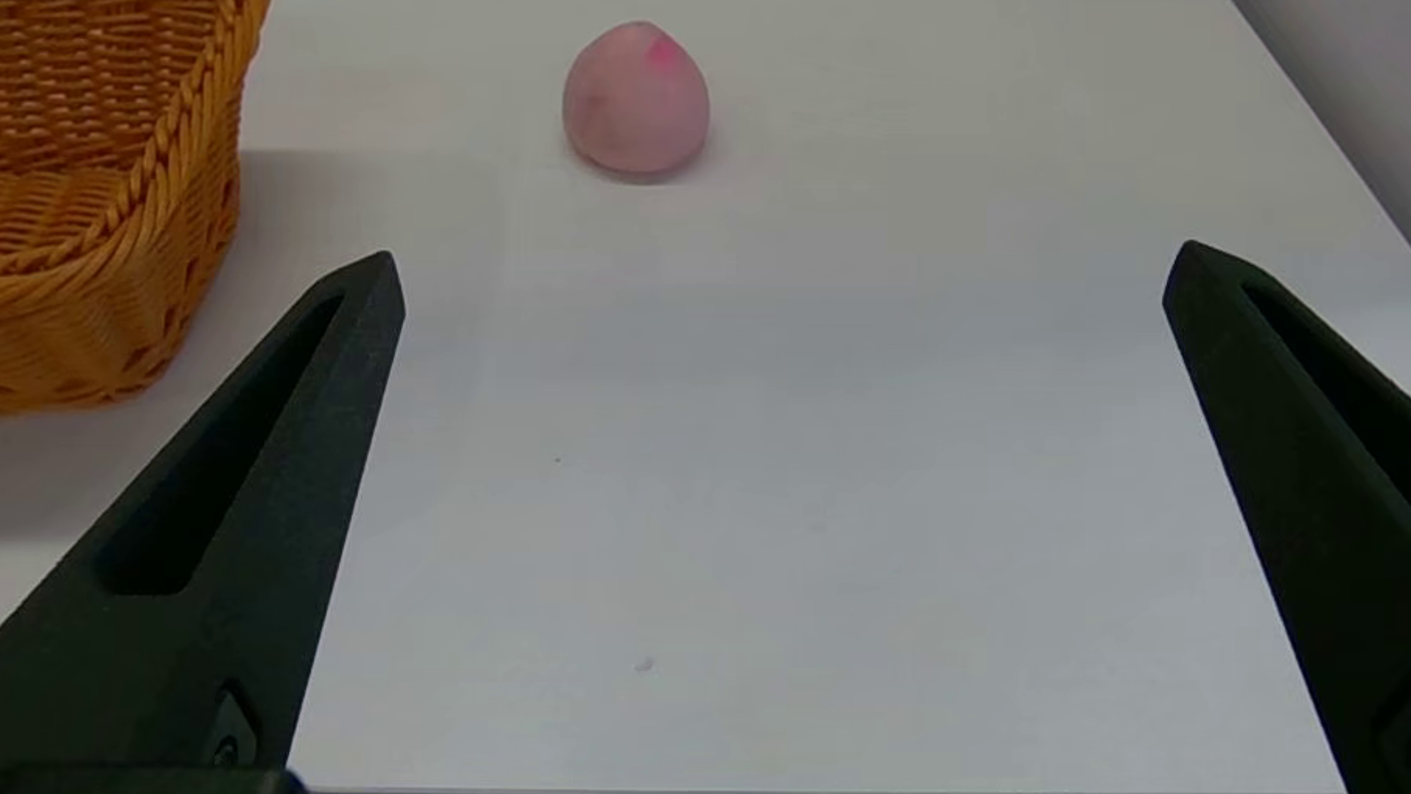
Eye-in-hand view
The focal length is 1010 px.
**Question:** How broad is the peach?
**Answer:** 5.9 centimetres

